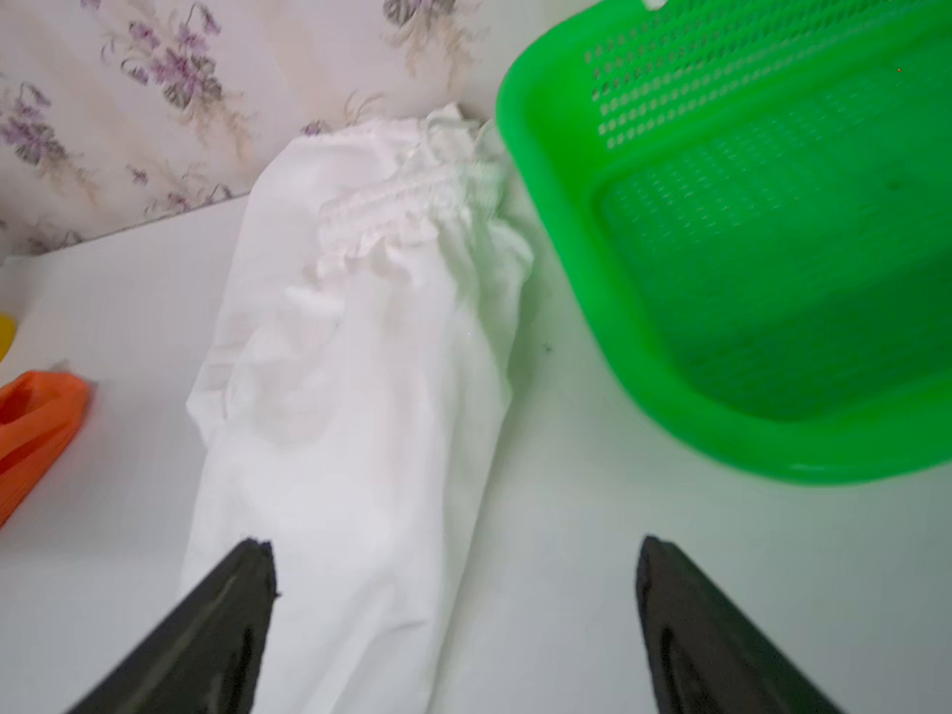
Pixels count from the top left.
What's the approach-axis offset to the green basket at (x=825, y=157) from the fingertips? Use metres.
0.246
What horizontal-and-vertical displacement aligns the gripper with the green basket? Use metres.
right by 0.237, then up by 0.021
